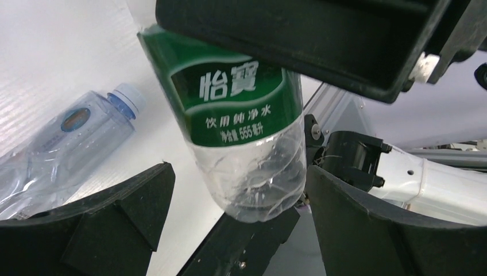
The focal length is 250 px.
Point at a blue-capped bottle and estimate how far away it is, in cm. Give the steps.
Position in the image: (80, 132)
Opposite edges: (46, 124), (87, 179)
Apparent size = √((87 - 46)² + (179 - 124)²) = 69 px
Physical size ≈ 6.2 cm
Depth = focal length × physical size / apparent size = 250 × 6.2 / 69 = 22.5 cm
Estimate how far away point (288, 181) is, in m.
0.138
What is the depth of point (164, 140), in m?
0.296
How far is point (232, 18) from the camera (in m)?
0.080
